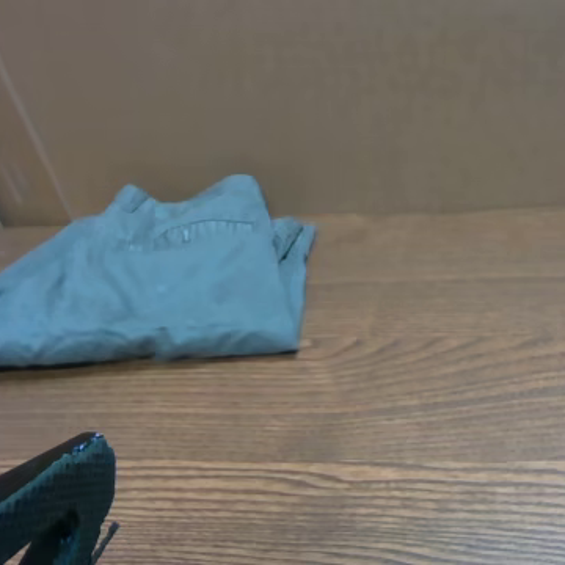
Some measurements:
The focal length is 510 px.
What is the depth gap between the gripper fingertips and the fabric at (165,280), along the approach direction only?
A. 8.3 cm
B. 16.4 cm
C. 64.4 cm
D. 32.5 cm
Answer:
D. 32.5 cm
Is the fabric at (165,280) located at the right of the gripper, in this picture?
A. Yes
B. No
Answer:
B. No
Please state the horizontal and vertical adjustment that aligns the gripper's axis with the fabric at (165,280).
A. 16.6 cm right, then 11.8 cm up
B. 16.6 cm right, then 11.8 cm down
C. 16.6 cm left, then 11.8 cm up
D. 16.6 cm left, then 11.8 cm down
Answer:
D. 16.6 cm left, then 11.8 cm down
